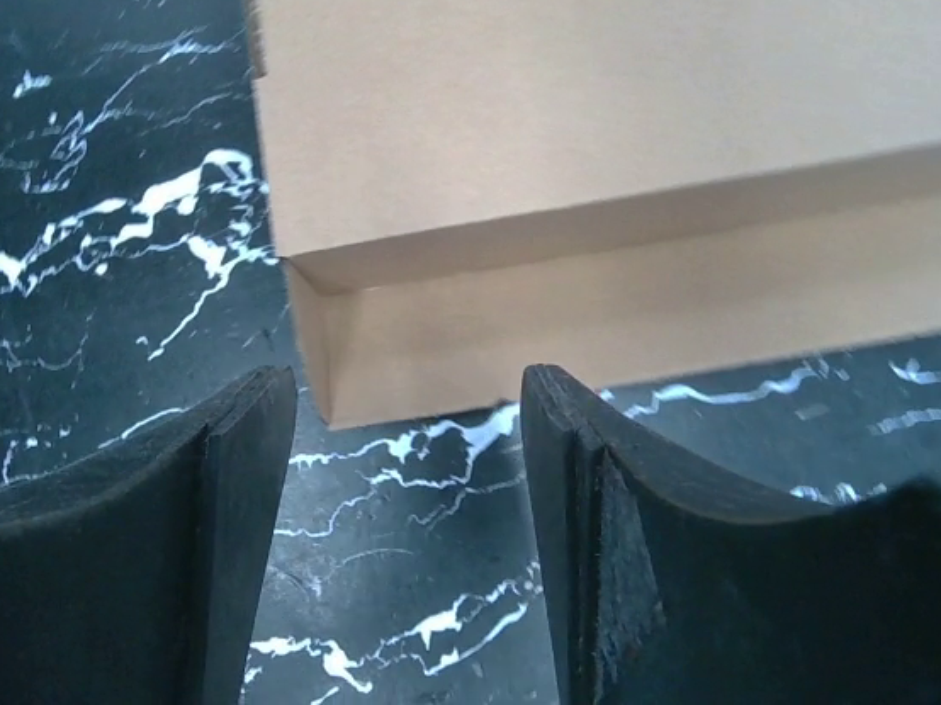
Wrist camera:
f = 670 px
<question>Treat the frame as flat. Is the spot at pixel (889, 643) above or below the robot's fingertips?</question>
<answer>In the frame, the spot at pixel (889, 643) is below the robot's fingertips.</answer>
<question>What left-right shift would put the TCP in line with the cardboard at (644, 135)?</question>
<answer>Best guess: 7.3 centimeters right.</answer>
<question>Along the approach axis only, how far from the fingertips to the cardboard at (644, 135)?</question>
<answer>I'd say 8.8 centimeters.</answer>
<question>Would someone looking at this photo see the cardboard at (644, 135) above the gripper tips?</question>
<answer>Yes.</answer>
